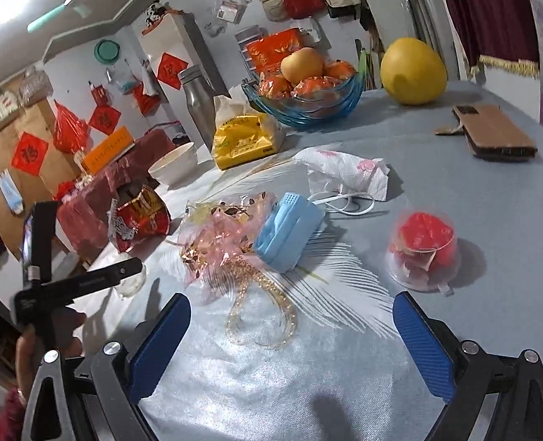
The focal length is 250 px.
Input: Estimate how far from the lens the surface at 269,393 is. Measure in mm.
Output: about 133 millimeters
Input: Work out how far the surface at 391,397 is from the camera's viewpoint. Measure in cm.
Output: about 10.0 centimeters
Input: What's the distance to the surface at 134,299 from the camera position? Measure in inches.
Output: about 10.6 inches
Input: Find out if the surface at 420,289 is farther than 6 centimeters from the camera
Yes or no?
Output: yes
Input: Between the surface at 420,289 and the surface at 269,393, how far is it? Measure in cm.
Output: about 12.0 centimeters
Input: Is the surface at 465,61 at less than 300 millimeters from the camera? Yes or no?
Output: no
